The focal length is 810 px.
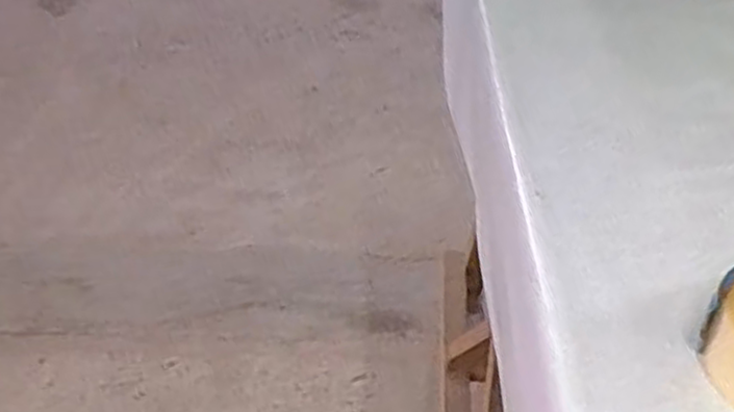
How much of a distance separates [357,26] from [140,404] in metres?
1.272

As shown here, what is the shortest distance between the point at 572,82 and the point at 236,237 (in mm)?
1162

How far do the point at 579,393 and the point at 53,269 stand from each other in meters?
1.378

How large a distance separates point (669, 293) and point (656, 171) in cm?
16.6

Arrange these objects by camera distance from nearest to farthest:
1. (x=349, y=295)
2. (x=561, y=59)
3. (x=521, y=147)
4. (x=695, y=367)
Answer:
1. (x=695, y=367)
2. (x=521, y=147)
3. (x=561, y=59)
4. (x=349, y=295)

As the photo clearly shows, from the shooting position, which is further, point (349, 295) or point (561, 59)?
point (349, 295)

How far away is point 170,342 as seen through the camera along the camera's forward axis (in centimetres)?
151.4

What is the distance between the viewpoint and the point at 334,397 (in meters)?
1.459

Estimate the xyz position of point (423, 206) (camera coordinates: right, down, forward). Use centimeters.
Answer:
(13.2, 0.2, 187.0)

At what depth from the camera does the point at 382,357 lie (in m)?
1.538

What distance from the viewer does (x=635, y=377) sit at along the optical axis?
533 mm

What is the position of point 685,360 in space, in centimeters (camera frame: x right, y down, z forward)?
(22.2, 10.8, 54.6)

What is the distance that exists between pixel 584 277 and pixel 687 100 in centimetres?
32.3

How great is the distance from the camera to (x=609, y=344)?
55.6 centimetres

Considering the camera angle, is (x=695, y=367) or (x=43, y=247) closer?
(x=695, y=367)

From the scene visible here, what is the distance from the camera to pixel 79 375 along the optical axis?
1.473m

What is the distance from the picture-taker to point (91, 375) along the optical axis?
1.472m

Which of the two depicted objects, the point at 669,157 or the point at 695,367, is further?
the point at 669,157

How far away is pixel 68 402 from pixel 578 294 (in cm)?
110.7

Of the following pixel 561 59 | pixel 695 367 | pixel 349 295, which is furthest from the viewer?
pixel 349 295

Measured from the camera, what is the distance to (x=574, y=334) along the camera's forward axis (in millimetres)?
570

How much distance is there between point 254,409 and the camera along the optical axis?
1.419 m

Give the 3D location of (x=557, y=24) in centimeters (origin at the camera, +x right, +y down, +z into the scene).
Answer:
(22.4, -21.3, 94.7)
